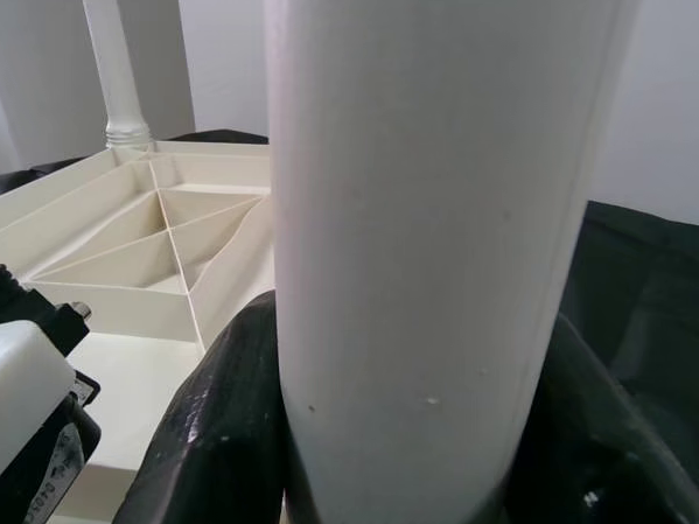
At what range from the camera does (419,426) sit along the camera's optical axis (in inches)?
2.16

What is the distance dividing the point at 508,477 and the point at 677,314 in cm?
35.7

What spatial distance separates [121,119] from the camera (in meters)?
0.523

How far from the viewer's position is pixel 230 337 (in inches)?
2.61

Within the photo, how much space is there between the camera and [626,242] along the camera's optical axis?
46.5 cm

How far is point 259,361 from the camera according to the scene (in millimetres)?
62

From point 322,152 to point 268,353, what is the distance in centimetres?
2.8

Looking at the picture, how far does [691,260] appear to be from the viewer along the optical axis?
1.403 ft

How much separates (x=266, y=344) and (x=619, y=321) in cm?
34.2

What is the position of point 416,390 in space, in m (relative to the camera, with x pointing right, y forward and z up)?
(0.007, 0.054, -0.015)

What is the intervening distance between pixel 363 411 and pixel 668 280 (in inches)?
16.92

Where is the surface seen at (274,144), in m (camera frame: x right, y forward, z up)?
(-0.009, 0.058, 0.015)

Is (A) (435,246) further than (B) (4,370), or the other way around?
(B) (4,370)

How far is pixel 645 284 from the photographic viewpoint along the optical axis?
0.389m

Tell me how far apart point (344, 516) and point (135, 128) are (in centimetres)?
56.2

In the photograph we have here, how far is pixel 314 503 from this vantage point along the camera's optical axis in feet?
0.207

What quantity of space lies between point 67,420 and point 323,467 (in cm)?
6.7

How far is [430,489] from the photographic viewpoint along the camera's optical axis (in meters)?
0.058

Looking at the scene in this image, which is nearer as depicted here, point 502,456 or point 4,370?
point 502,456

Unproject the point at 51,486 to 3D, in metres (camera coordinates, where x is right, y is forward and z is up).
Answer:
(-0.061, 0.096, -0.046)
